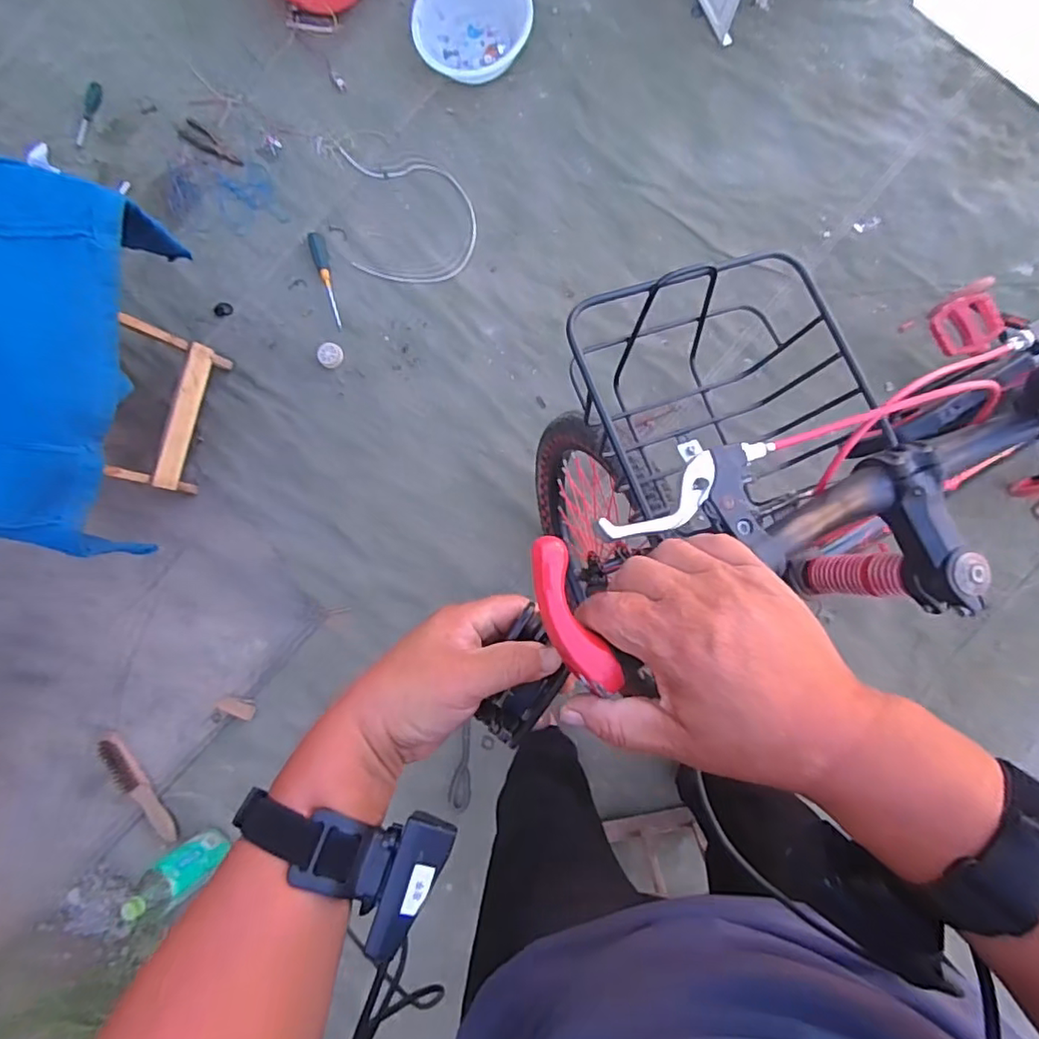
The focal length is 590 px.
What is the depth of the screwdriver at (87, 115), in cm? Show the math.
Opposite edges: (96, 81), (79, 149)
Actual size parallel to the image plane ≈ 14.6 cm
Apparent size = √((96 - 79)² + (149 - 81)²) = 70 px
Distance = focal length × actual size / apparent size = 590 × 14.6 / 70 = 123.1 cm
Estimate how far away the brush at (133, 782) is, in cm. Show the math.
Opposite edges: (103, 737), (173, 843)
Actual size parallel to the image plane ≈ 26.9 cm
Apparent size = √((173 - 103)² + (843 - 737)²) = 127 px
Distance = focal length × actual size / apparent size = 590 × 26.9 / 127 = 125.0 cm
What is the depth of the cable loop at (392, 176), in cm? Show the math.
Opposite edges: (334, 144), (464, 270)
Actual size parallel to the image plane ≈ 37.8 cm
Apparent size = √((464 - 334)² + (270 - 144)²) = 181 px
Distance = focal length × actual size / apparent size = 590 × 37.8 / 181 = 123.2 cm
